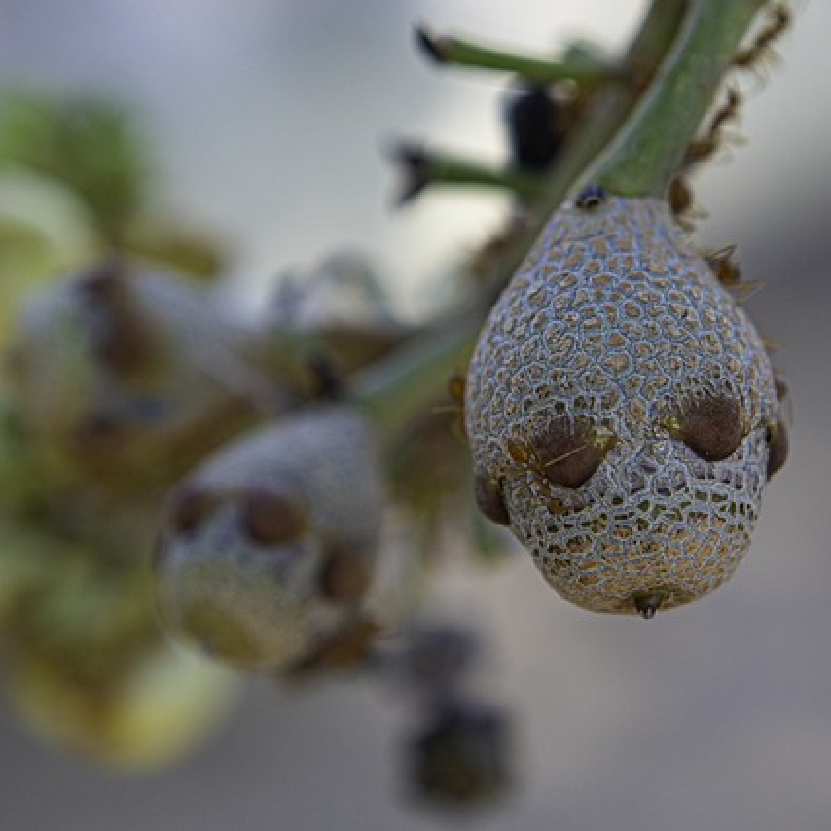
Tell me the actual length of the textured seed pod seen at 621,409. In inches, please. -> Roughly 1.3 in
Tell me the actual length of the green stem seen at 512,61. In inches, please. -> Roughly 0.7 in
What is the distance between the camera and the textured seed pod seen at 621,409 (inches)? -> Roughly 6.9 in
